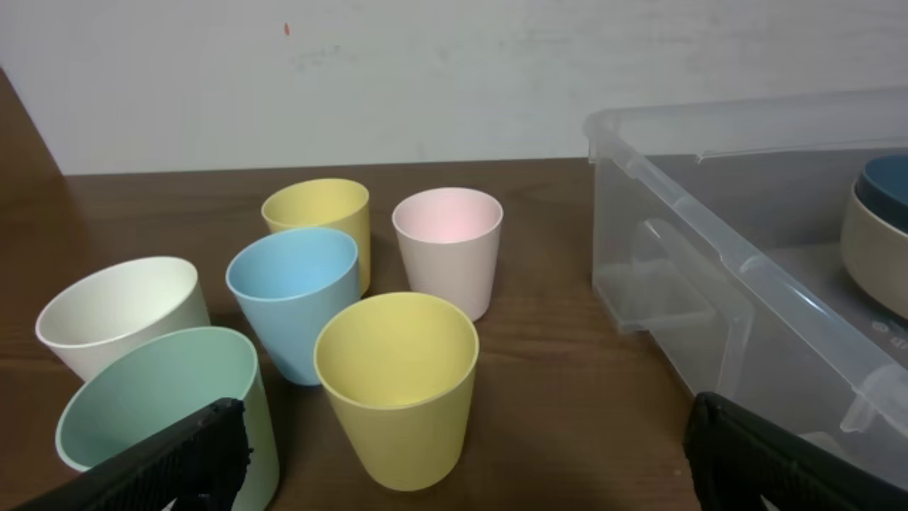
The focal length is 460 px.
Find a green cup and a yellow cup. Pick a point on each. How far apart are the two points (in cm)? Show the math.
Green cup: pixel (193, 368), depth ≈ 23.3 cm
Yellow cup: pixel (399, 342), depth ≈ 25.2 cm
Offset in the image plane ≈ 10.3 cm
Depth offset = 25.2 - 23.3 = 1.9 cm
Total distance = √(offset in the image plane² + depth offset²) = √(10.3² + 1.9²) = 10.5 cm
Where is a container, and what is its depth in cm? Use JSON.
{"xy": [727, 176], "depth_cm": 35.2}
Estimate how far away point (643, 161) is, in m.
0.264
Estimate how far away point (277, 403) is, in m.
0.291
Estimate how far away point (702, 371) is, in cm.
26.2
